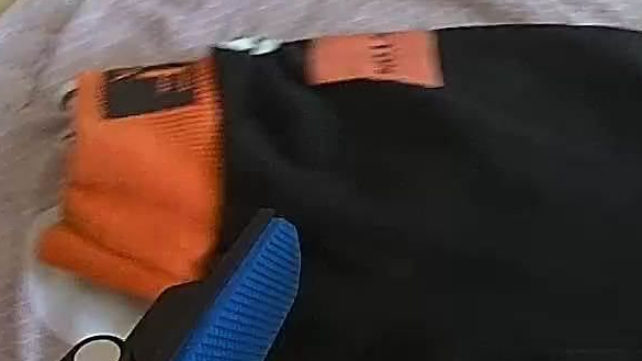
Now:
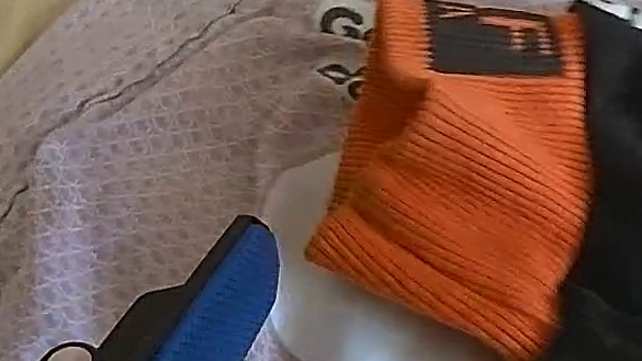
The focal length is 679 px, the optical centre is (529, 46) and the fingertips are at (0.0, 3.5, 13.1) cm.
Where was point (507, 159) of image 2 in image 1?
[156, 171]
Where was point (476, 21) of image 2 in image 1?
[138, 77]
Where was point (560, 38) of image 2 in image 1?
[197, 76]
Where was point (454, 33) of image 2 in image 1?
[123, 89]
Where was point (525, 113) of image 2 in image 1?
[171, 136]
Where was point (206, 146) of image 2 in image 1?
out of view
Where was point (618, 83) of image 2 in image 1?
[240, 100]
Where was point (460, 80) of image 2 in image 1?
[126, 122]
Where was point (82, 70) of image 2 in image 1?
out of view
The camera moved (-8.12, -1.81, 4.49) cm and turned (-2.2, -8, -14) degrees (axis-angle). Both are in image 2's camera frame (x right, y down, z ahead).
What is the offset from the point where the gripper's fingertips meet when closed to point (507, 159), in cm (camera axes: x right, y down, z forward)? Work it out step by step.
Match in image 1: (156, 171)
Lens distortion: too large to triangulate
Estimated depth: about 13.3 cm
Right of the camera = (x - centre x) * depth / focal length = (507 - 529) * 13.3 / 679 = -0.4 cm
Down from the camera = (y - centre y) * depth / focal length = (159 - 46) * 13.3 / 679 = 2.2 cm
From the fingertips = (right, down, depth) - fingertips = (-0.4, 2.2, 13.3) - (0.0, 3.5, 13.1) = (-0.4, -1.3, 0.2) cm
Between the fingers? maybe
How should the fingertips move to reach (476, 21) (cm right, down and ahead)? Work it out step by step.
Match in image 1: (138, 77)
Lens distortion: too large to triangulate
Estimated depth: about 15.6 cm
Right of the camera = (x - centre x) * depth / focal length = (476 - 529) * 15.6 / 679 = -1.2 cm
Down from the camera = (y - centre y) * depth / focal length = (21 - 46) * 15.6 / 679 = -0.6 cm
From the fingertips = (right, down, depth) - fingertips = (-1.2, -0.6, 15.6) - (0.0, 3.5, 13.1) = (-1.2, -4.1, 2.5) cm
Between the fingers? no
